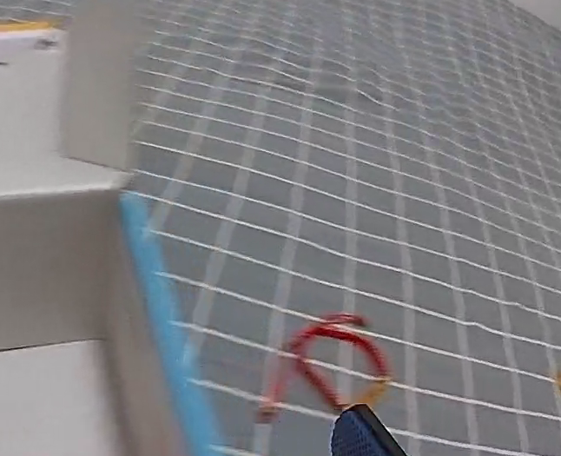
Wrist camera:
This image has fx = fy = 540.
depth to point 168,0: 730 mm
point 206,269 depth value: 367 mm
point 136,421 depth (from camera): 248 mm
shallower of point 240,12 and point 234,340: point 234,340
point 524,44 camera range: 982 mm
point 145,399 depth: 221 mm
